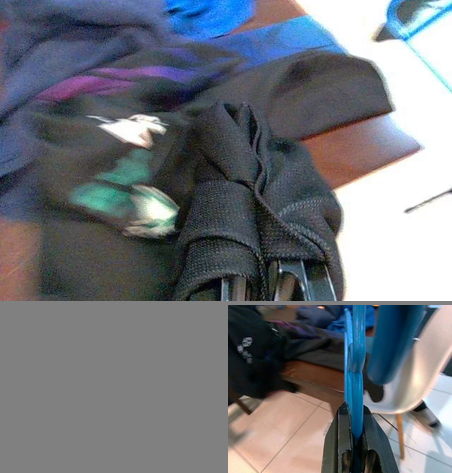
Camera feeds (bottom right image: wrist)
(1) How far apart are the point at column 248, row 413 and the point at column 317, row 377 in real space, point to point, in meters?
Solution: 1.216 m.
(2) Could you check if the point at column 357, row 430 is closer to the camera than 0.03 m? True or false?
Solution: False.
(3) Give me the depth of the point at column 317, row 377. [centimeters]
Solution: 28.1 cm.
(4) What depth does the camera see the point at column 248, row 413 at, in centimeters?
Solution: 121.7 cm.
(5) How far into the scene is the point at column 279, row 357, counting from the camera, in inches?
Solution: 13.0 in.
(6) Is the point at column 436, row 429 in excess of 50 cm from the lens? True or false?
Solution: True.
